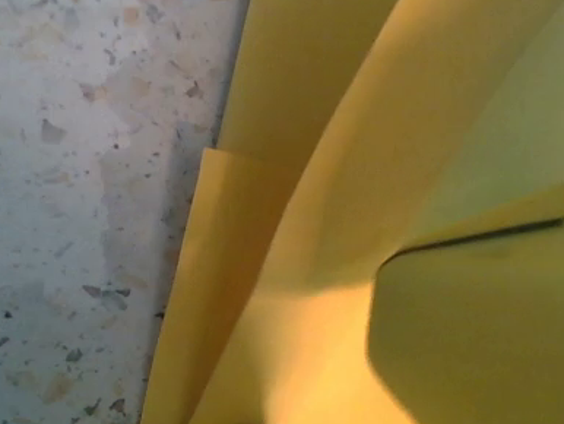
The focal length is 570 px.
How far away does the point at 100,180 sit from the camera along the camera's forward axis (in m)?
0.074

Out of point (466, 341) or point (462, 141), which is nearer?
point (466, 341)

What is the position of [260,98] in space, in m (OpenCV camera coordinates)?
(-0.003, -0.016, 0.085)

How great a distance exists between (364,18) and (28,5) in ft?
0.153

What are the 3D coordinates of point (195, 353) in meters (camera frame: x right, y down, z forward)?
(-0.013, 0.021, 0.083)

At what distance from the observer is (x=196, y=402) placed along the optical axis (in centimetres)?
8.4

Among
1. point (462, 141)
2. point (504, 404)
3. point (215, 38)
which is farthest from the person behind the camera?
point (462, 141)

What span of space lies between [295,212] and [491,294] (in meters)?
0.037

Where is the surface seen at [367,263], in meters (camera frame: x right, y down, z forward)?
(0.014, 0.009, 0.097)

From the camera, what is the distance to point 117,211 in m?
0.076

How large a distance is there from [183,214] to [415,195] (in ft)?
0.151

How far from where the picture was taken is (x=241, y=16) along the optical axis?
8.5 centimetres

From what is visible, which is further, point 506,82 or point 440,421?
point 506,82

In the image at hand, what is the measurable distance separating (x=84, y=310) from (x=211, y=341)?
2.0 centimetres

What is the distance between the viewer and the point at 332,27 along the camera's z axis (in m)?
0.086

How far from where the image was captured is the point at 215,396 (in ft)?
0.278

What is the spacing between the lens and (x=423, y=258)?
0.067 meters

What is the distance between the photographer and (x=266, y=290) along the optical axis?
0.284 ft

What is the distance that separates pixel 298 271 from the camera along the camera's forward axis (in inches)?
3.50

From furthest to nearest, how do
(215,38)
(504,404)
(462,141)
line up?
(462,141)
(215,38)
(504,404)

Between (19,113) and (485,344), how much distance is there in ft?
0.192

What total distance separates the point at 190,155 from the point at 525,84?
0.268 ft

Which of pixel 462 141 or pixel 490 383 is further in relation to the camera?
pixel 462 141
